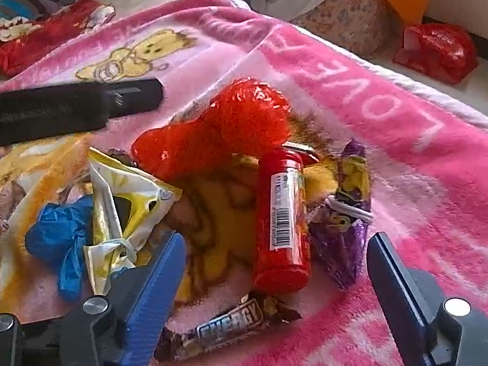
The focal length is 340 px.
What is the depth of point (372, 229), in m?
0.21
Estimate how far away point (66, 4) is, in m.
1.51
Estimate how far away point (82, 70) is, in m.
0.54
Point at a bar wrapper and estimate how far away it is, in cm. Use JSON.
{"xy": [339, 225], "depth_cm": 18.7}
